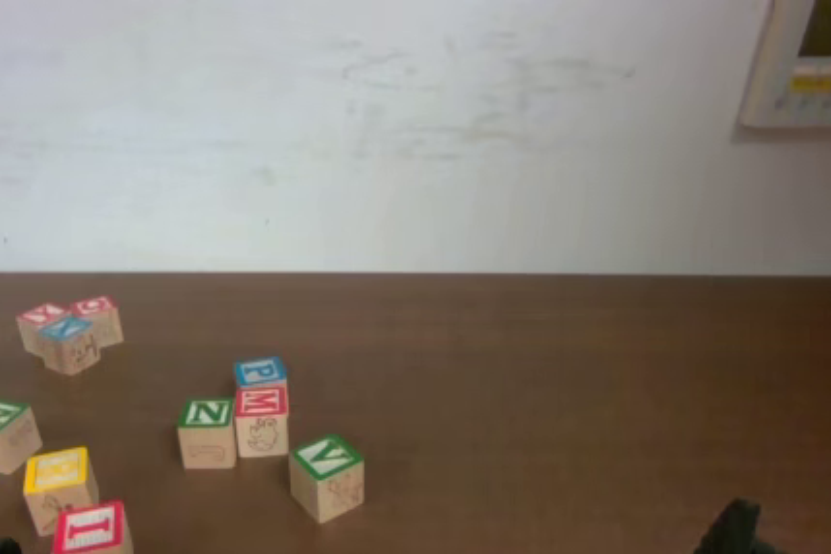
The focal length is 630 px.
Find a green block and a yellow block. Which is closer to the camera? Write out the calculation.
Green block: pixel (210, 413), depth ≈ 37.2 cm
Yellow block: pixel (55, 467), depth ≈ 33.1 cm
Comparison: 33.1 < 37.2
Closer: yellow block
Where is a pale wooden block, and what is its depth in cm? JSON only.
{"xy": [93, 549], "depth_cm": 28.3}
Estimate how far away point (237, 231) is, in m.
0.618
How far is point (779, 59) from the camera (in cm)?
53.3
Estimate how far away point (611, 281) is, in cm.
61.9
